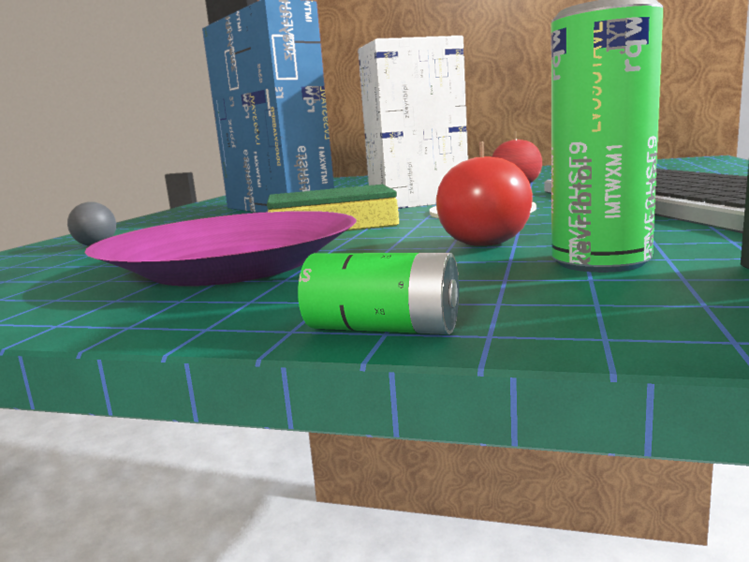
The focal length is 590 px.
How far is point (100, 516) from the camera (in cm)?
132.3
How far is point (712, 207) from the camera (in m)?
0.40
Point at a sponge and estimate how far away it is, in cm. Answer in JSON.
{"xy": [346, 200], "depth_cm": 49.6}
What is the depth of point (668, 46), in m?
0.90
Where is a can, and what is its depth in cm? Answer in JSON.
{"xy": [605, 133], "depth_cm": 29.1}
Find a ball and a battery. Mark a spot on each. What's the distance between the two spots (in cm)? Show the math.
Ball: at (91, 223), depth ≈ 51.0 cm
Battery: at (380, 291), depth ≈ 23.0 cm
Gap in the image plane ≈ 25.4 cm
Depth gap = 51.0 − 23.0 = 28.0 cm
Total distance = √(gap in the image plane² + depth gap²) = √(25.4² + 28.0²) = 37.8 cm
